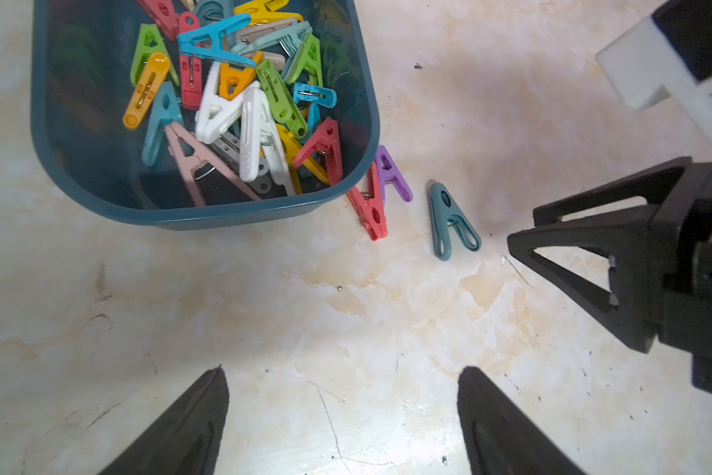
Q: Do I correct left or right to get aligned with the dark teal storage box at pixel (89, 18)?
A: Left, I think.
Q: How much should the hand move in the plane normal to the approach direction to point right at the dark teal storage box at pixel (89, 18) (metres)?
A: Move 0.144 m left and 0.108 m up.
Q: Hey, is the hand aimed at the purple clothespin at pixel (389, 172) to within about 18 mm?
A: No.
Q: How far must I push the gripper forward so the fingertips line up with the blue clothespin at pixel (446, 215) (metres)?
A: 0.148 m or so.
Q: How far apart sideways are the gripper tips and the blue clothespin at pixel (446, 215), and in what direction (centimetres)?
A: 8.6 cm right.
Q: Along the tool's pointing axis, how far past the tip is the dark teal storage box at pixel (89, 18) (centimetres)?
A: Close to 14.3 cm.
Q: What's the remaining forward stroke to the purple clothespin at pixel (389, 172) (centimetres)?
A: Roughly 16.1 cm.
